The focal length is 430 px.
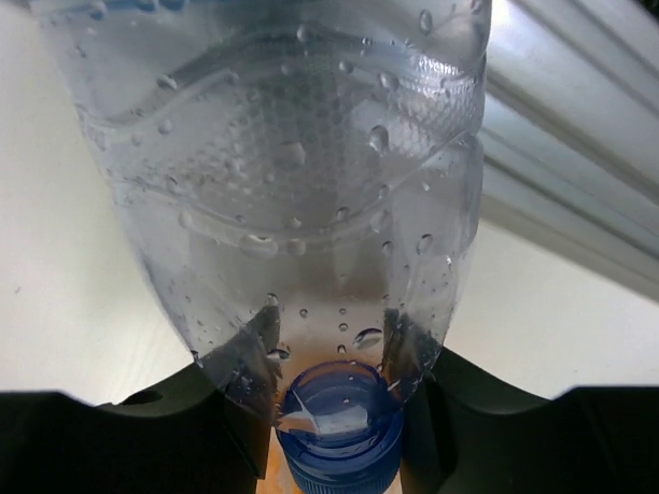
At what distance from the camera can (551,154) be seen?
0.129 meters

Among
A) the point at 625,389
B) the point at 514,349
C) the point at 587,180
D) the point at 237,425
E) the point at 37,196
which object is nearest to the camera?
the point at 625,389

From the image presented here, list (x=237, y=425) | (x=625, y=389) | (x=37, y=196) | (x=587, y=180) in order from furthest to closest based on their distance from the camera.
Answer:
(x=587, y=180)
(x=37, y=196)
(x=237, y=425)
(x=625, y=389)

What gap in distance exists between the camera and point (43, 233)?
0.125 m

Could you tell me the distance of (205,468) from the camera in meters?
0.060

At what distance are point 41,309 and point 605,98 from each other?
0.211m

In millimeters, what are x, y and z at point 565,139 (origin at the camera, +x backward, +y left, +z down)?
(-130, -74, -34)

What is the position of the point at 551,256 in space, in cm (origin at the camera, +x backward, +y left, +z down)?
(-14.1, -7.5, 0.3)

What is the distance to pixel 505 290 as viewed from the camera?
15.1 centimetres

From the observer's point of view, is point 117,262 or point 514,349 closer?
point 117,262

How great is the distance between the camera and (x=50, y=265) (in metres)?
0.135

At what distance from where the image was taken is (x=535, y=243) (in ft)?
0.451

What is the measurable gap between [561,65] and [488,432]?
5.18 inches

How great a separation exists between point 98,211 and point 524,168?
127mm

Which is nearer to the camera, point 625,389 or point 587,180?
point 625,389

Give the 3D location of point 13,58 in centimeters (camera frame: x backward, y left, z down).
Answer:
(-9.1, 6.7, -4.0)

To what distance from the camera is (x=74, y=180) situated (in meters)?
0.113

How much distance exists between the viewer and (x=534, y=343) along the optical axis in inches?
7.03

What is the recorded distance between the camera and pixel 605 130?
0.152m

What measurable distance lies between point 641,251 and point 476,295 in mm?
71

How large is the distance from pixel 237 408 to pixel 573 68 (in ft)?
0.468

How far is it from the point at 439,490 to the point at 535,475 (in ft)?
0.099

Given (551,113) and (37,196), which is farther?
(551,113)
